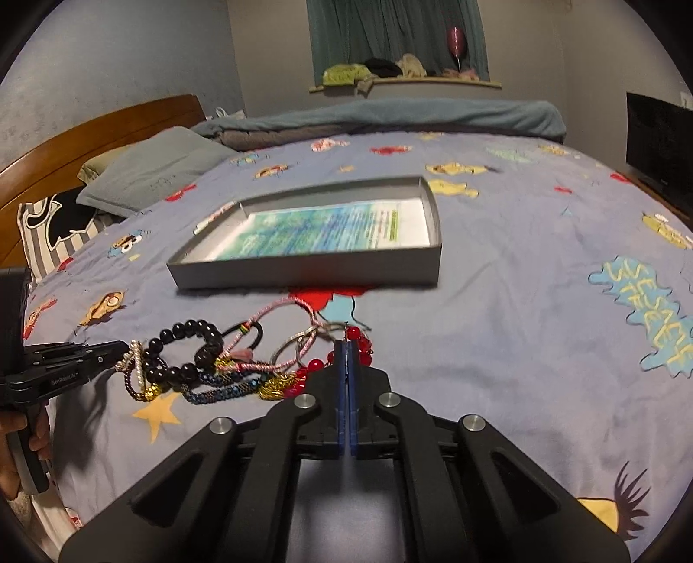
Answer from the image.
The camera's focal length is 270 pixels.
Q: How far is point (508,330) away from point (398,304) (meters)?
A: 0.084 meters
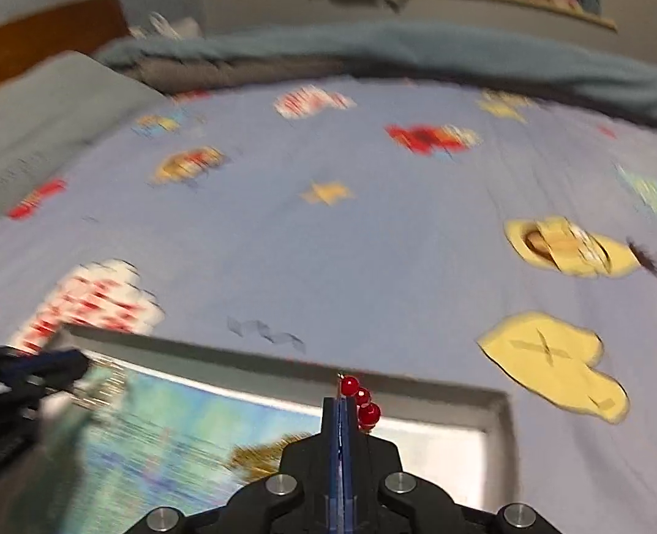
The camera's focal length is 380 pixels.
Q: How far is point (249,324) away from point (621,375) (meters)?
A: 0.249 meters
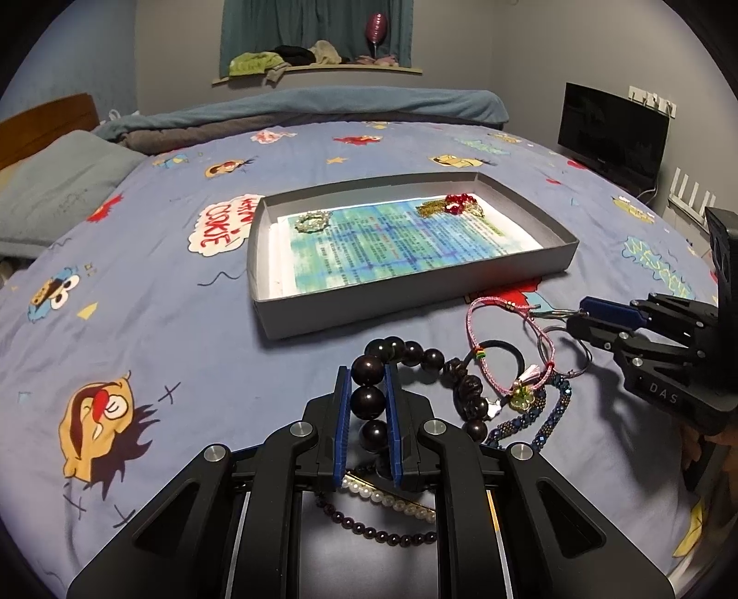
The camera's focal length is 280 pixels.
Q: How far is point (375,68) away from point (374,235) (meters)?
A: 2.221 meters
